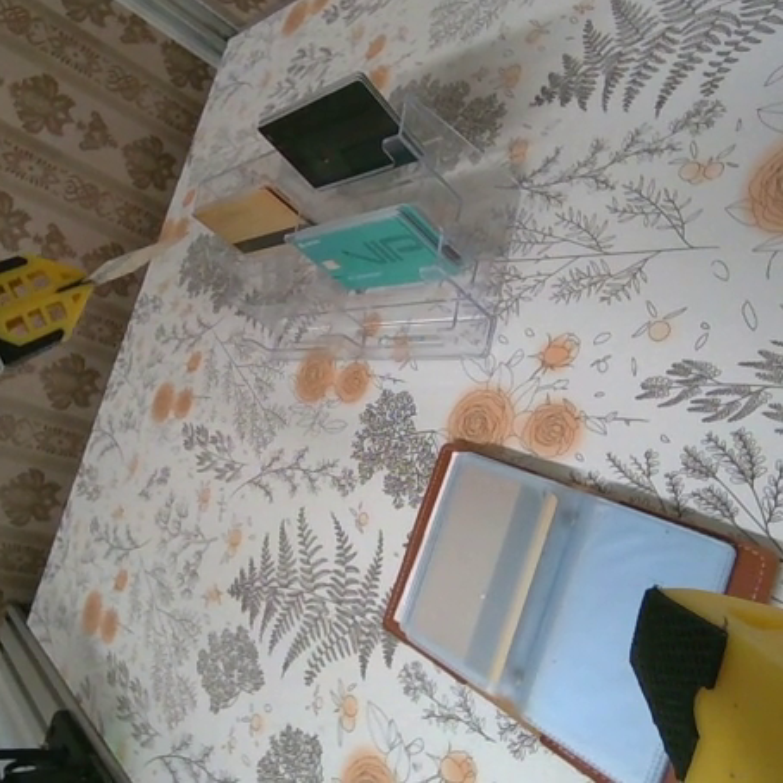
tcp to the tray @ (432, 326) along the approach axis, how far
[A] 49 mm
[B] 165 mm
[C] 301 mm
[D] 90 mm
C
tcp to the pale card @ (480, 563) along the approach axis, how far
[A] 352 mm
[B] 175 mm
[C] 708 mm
B
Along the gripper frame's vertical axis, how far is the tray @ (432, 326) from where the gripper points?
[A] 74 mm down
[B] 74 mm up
A
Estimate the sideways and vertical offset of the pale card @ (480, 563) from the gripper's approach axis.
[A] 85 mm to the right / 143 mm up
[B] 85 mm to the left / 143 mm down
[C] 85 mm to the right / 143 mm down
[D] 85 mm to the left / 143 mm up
C
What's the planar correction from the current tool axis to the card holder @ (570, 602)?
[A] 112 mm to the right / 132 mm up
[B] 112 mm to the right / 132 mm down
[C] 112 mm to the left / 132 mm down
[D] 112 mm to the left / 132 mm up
B
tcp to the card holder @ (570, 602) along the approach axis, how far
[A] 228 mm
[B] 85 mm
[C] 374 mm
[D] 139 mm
D
